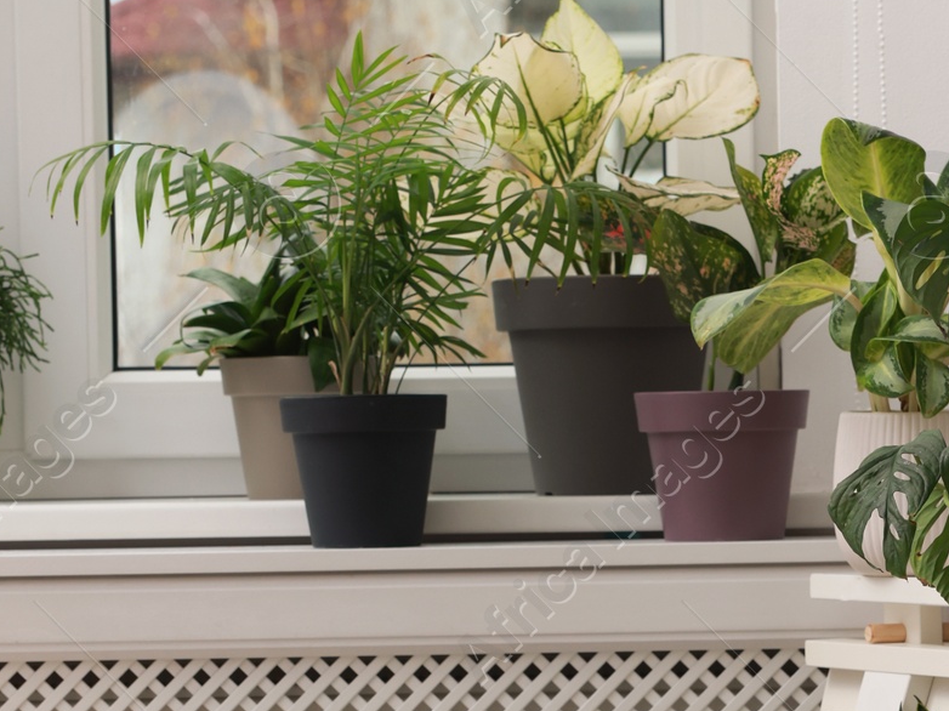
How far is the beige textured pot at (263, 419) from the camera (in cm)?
198.6
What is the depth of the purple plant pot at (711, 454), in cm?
184.4
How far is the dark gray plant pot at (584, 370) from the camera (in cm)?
193.1
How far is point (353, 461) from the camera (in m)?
1.833
